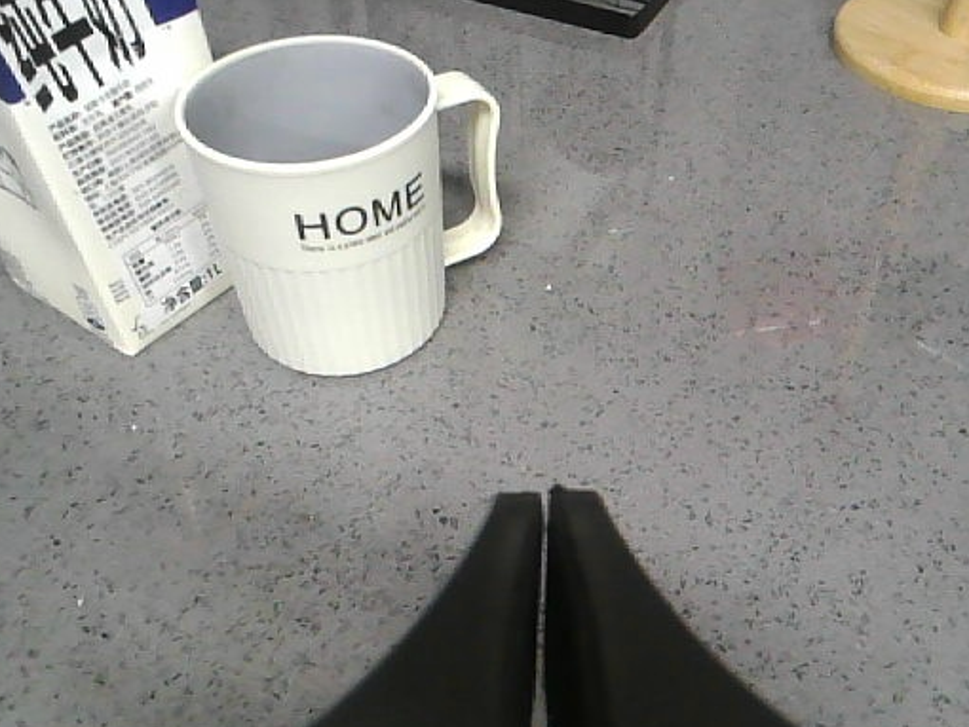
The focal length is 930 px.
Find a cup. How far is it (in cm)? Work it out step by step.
Position in the image: (308, 133)
Endpoints: (309, 36), (418, 346)
Span in pixels = √((418 - 309)² + (346 - 36)²) = 329 px
Real span ≈ 11.8 cm
Depth = focal length · real span / span in pixels = 930 · 11.8 / 329 = 33.4 cm
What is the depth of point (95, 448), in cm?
32.0
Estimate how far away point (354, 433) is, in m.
0.327
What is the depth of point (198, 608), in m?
0.279
